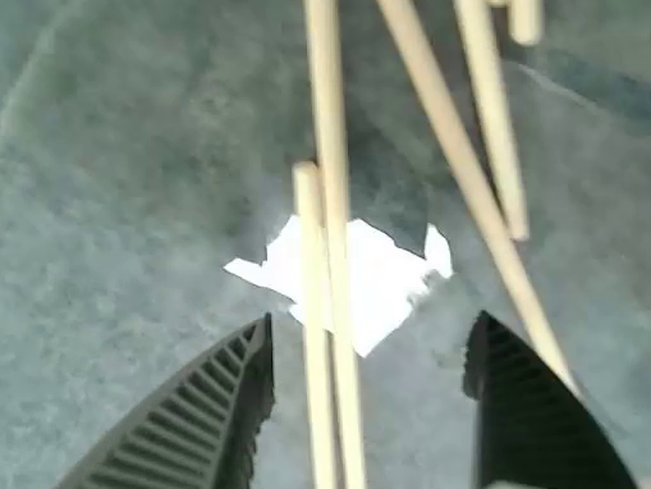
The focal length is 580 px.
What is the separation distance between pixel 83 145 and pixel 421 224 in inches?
3.13

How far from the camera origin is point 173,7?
11.6 cm

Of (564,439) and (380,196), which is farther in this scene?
(380,196)

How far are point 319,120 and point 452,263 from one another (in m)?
0.050

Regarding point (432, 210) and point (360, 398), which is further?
point (360, 398)

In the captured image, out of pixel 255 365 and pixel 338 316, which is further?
pixel 338 316

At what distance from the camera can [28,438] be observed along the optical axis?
0.158m

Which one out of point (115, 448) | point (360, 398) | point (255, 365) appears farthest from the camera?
point (360, 398)

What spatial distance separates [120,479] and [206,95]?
7.7 centimetres

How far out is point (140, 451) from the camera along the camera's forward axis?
0.088m

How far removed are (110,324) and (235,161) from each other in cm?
5.4

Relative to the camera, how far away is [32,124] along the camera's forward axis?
0.403 ft

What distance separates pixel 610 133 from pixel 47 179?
0.129 m

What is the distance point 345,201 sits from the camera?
0.135 metres

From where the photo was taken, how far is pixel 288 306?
0.484ft

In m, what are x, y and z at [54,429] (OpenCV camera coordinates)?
(-0.074, 0.050, 0.158)

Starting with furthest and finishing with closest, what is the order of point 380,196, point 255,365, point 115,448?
point 380,196
point 255,365
point 115,448

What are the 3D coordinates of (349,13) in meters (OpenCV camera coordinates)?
(0.005, -0.048, 0.119)

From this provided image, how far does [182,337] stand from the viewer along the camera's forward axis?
14.8 centimetres

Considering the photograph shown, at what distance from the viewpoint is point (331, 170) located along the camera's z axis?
0.131 metres

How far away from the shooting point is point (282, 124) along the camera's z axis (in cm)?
12.8

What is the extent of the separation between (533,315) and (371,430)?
2.22 inches

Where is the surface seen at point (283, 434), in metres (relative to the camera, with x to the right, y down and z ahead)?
(-0.012, 0.054, 0.165)
